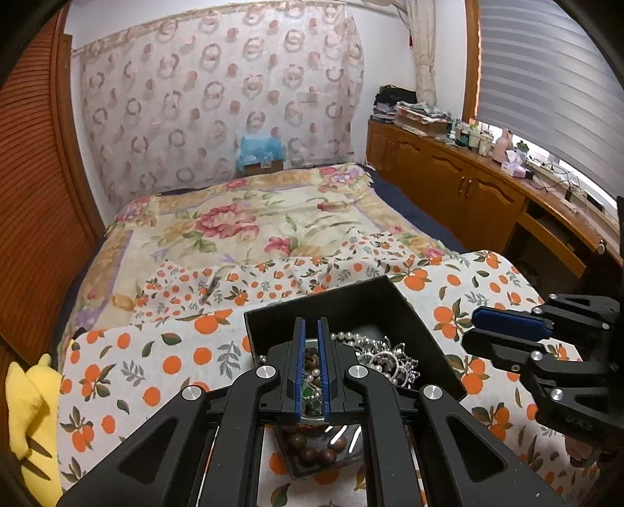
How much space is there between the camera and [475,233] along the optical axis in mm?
1182

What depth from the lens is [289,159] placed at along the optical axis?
1877 mm

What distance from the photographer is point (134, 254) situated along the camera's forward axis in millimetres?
727

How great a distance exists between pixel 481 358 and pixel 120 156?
7.350 feet

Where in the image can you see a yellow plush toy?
(27, 410)

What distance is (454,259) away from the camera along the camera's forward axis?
31.3cm

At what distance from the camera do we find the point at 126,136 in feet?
4.04

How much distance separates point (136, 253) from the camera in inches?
28.91

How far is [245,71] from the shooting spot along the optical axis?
1.30 metres

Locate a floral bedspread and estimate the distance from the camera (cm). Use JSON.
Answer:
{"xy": [250, 222], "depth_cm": 91.8}

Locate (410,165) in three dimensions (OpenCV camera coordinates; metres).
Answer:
(0.742, -0.752, 1.581)

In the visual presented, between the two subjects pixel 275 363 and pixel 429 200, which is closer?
pixel 275 363

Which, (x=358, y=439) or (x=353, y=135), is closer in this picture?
(x=358, y=439)

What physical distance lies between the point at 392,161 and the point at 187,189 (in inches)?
61.24

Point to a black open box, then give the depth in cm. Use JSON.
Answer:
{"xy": [363, 308], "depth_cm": 21.7}

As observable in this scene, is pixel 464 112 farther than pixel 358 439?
Yes

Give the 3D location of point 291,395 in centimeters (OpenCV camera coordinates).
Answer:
(-0.7, 4.3, 7.1)

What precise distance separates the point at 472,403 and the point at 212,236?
893mm

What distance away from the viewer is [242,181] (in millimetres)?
1192

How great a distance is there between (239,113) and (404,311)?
6.263 feet
